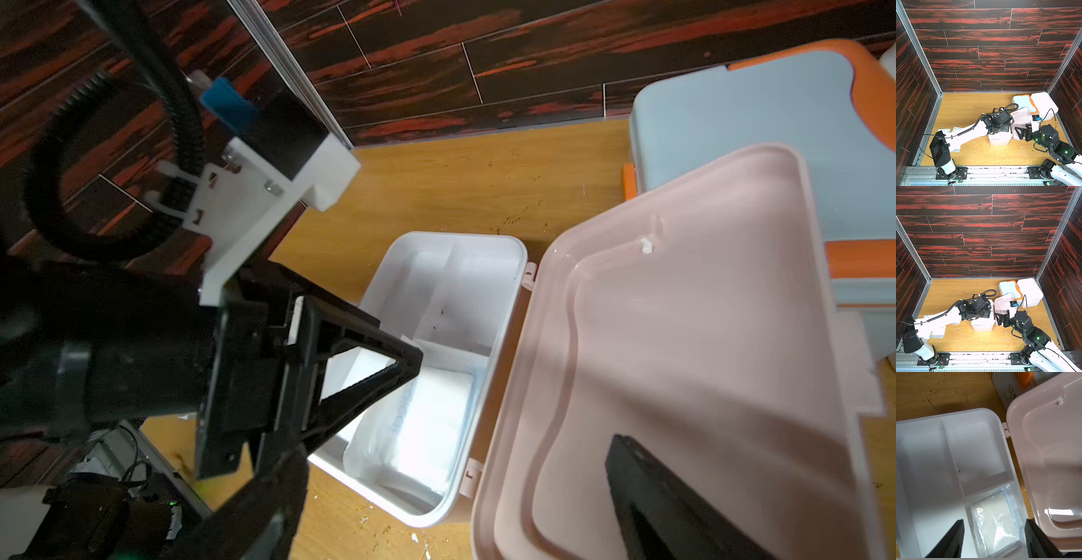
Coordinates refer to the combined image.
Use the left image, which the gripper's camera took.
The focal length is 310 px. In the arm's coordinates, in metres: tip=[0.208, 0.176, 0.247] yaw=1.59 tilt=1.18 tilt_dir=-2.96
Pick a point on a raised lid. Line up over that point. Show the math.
Raised lid: at (678, 340)
Spot straight below the gripper: (528, 501)
Error right in the picture ≈ 0.094 m
Error up in the picture ≈ 0.060 m
Picture right, in the arm's axes = (cos(yaw), sin(yaw)) = (cos(1.59), sin(1.59)) = (-0.019, 1.000)
Picture up, in the arm's axes = (-sin(yaw), cos(yaw)) = (-1.000, -0.019)
Move = error right × picture right + error up × picture up = 0.094 × (-0.019, 1.000) + 0.060 × (-1.000, -0.019) = (-0.062, 0.093) m
Target = tip + move = (0.208, 0.176) + (-0.062, 0.093) = (0.146, 0.269) m
Distance to move = √((-0.062)² + 0.093²) = 0.112 m
Lined up before the move (within 0.02 m)? 0.112 ≥ 0.02, so no
